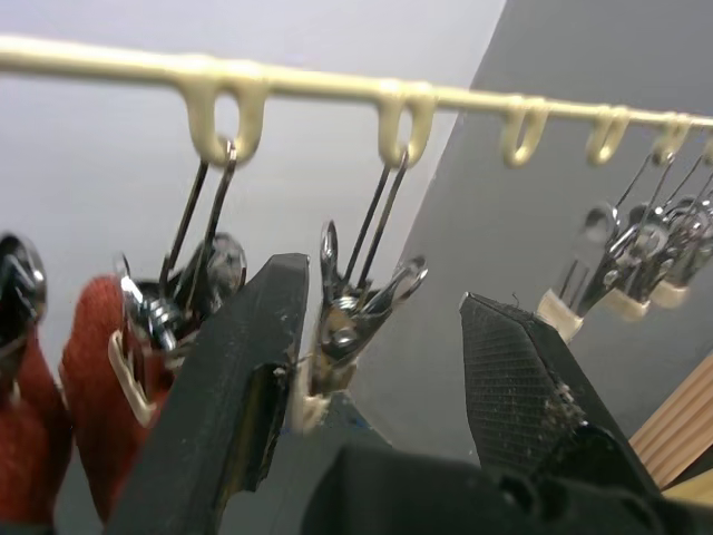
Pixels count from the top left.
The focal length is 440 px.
Operator: How far does the camera sit from pixel (235,373), in metres? Use a full sentence.
Robot: Relative to the camera, pixel (235,373) sits at a depth of 0.063 metres.
Operator: Tell me how far into the scene pixel (167,58) sits, measured from the camera. (Unit: metres) Use a full sentence.
Robot: Along the camera's viewing axis, pixel (167,58) is 0.086 metres out.
Operator: Say whether pixel (221,323) is located less than 0.2 metres from the camera that shot this.
Robot: Yes.
Operator: What is the depth value of pixel (524,447), in metres? Use a full sentence.
Robot: In this image, the depth of pixel (524,447) is roughly 0.070 metres.
Operator: Are the camera and pixel (296,340) separated by more than 0.2 metres?
Robot: No.
Operator: Judge whether pixel (295,273) lies more than 0.2 metres away from the camera.
Robot: No.
Operator: Please tell me the depth of pixel (271,264) as seen from the camera. (Unit: metres) Use a full sentence.
Robot: Pixel (271,264) sits 0.091 metres from the camera.
